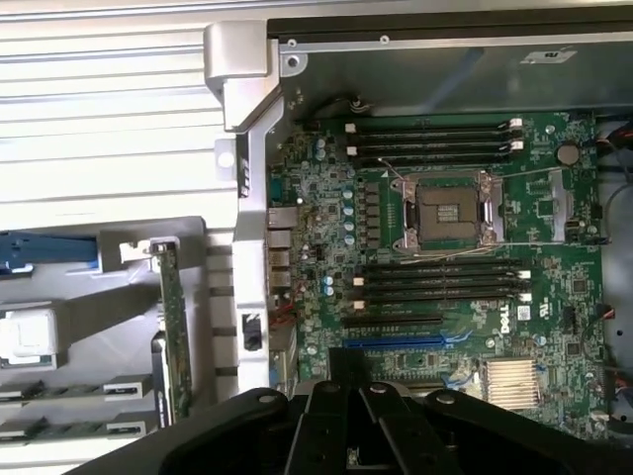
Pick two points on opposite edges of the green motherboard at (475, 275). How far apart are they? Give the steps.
True size ≈ 28.6 cm
Endpoints: (289, 277), (600, 275)
Size in the image = √((600 − 289)² + (277 − 275)²) = 311 px
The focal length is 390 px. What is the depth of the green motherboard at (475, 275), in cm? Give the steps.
Distance from the camera = focal length × true size ÷ size in the image = 390 × 28.6 ÷ 311 = 35.9 cm
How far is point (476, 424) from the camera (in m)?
0.090
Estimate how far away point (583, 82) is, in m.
0.293
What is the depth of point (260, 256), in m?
0.209
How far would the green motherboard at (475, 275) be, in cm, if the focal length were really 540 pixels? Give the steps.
Distance from the camera = focal length × true size ÷ size in the image = 540 × 28.6 ÷ 311 = 49.7 cm
